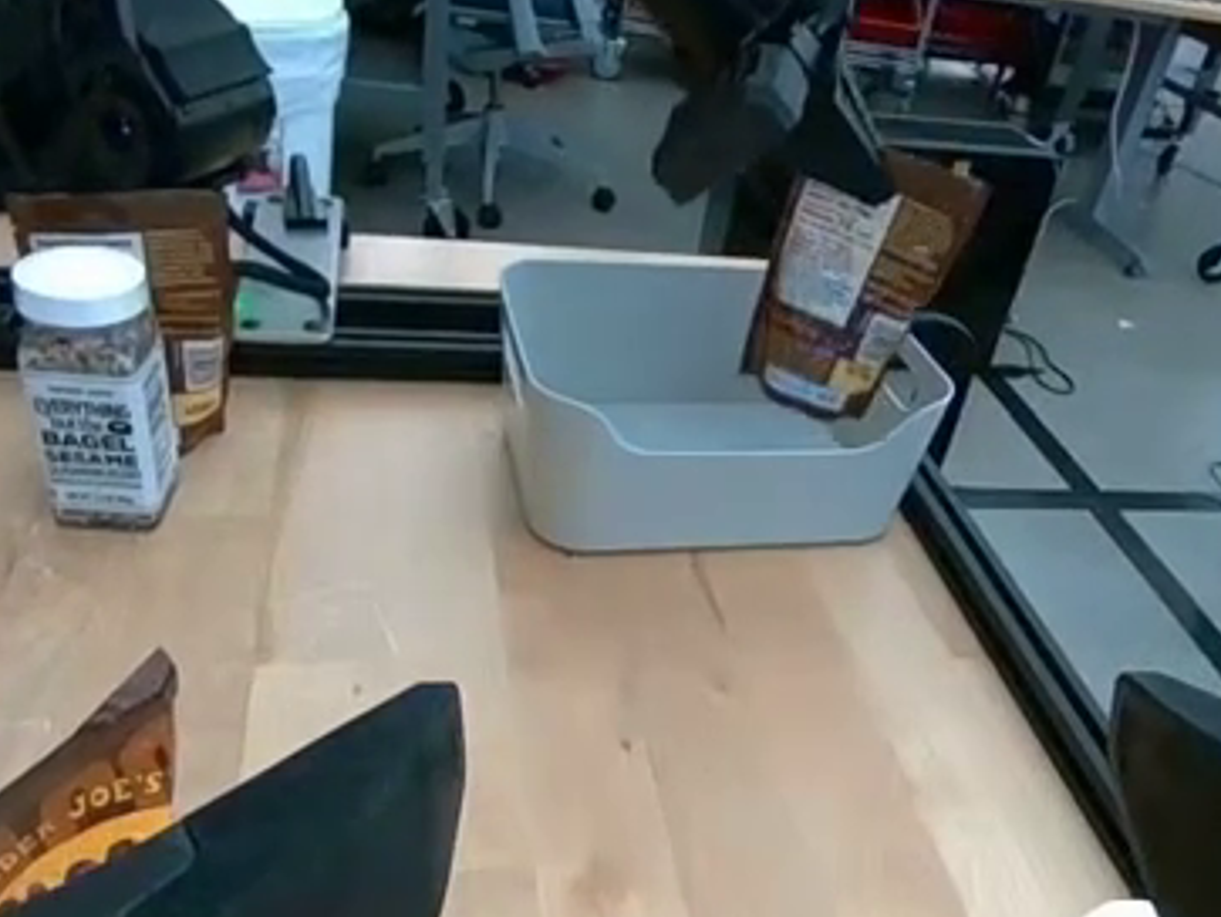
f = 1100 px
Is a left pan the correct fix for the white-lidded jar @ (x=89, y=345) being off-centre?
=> yes
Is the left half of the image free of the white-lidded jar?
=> no
